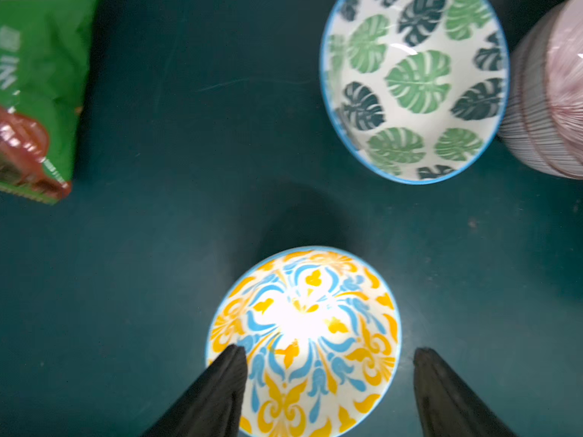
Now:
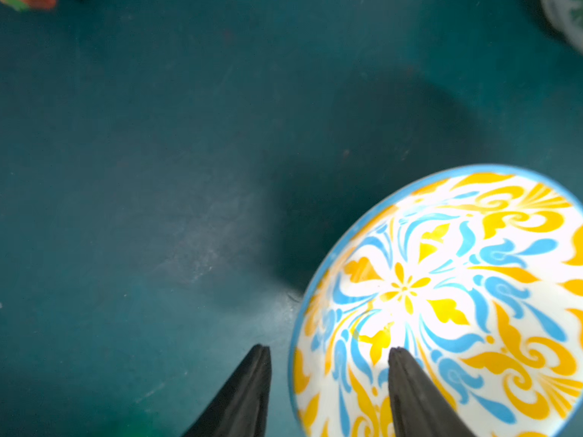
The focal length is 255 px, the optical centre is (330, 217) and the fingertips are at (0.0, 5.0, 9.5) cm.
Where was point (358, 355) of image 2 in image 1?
[274, 362]
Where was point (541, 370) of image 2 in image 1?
[378, 354]
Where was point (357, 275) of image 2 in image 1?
[266, 310]
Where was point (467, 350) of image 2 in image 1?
[348, 349]
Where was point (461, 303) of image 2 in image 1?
[342, 318]
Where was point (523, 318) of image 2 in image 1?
[370, 323]
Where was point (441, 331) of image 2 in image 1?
[333, 339]
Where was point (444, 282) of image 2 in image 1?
[328, 306]
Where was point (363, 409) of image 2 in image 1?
[272, 396]
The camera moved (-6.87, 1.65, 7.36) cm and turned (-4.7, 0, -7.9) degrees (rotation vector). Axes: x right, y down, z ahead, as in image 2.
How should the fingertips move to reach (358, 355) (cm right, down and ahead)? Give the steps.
Match in image 1: (274, 362)
Lens distortion: small
Without the rotation = (274, 362) rotated by (4.7, 0, 7.9) degrees = (259, 327)
Parallax in x = 259 - 358 = -99 px
Pixels from centre = 259 - 330 = -71 px
Depth = (focal length × move right - pixels from centre × move ahead) / parallax = (255 × (-6.87) - (-71) × 7.36) / (-99) = (-1751.85 - (-522.56)) / (-99) = -1229.29 / (-99) = 12.4 cm
Right of the camera ≈ 1.4 cm
Down from the camera ≈ 6.3 cm
From the fingertips = (right, down, depth) - fingertips = (1.4, 6.3, 12.4) - (0.0, 5.0, 9.5) = (1.4, 1.3, 2.9) cm
Between the fingers? no
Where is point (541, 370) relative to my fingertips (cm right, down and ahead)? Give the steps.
Match in image 1: (378, 354)
Lens distortion: small
Without the rotation = (378, 354) rotated by (4.7, 0, 7.9) degrees = (359, 333)
Parallax in x = 359 - 541 = -182 px
Pixels from centre = 359 - 330 = 29 px
Depth = (focal length × move right - pixels from centre × move ahead) / parallax = (255 × (-6.87) - 29 × 7.36) / (-182) = (-1751.85 - 213.44) / (-182) = -1965.29 / (-182) = 10.8 cm
Right of the camera ≈ 9.0 cm
Down from the camera ≈ 6.1 cm
From the fingertips = (right, down, depth) - fingertips = (9.0, 6.1, 10.8) - (0.0, 5.0, 9.5) = (9.0, 1.1, 1.3) cm
Between the fingers? no
